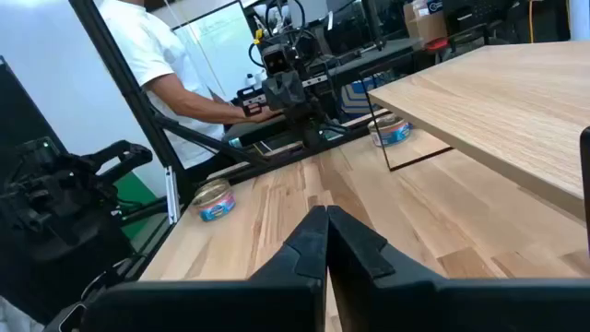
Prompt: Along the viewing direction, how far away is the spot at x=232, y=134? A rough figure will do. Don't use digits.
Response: forty-five inches

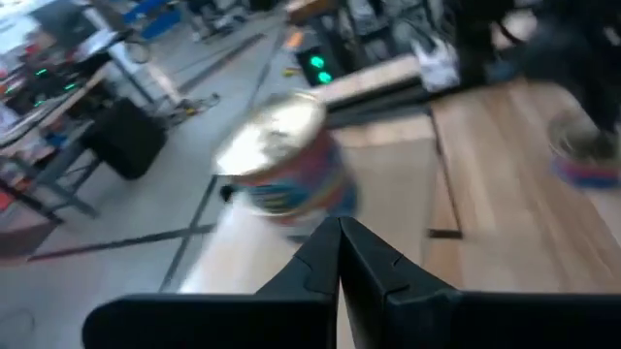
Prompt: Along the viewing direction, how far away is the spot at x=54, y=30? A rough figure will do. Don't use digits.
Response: one hundred twenty-five inches

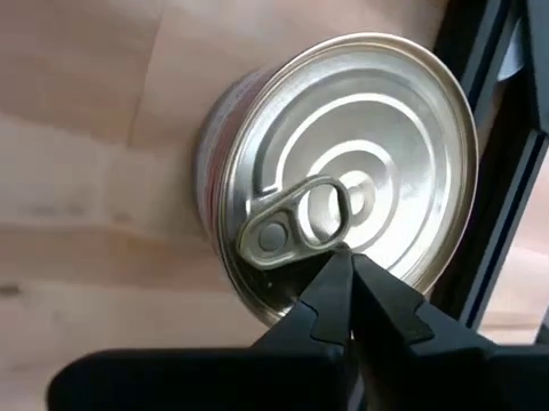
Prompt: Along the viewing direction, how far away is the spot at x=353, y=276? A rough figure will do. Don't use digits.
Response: three inches

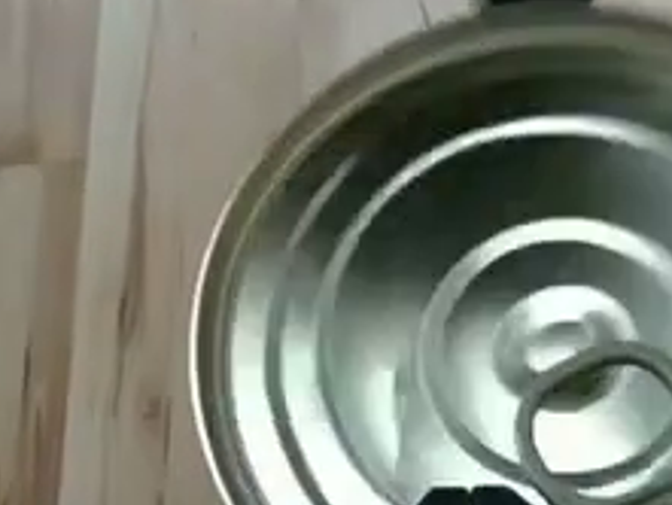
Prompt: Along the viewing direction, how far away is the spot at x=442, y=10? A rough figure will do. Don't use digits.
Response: seven inches

